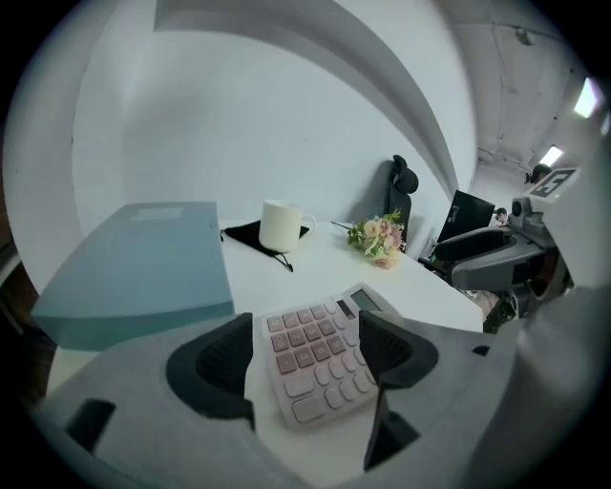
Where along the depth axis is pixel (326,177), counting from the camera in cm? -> 55.0 cm
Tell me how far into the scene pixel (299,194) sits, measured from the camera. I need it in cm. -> 52.5 cm
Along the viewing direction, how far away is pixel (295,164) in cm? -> 46.6 cm
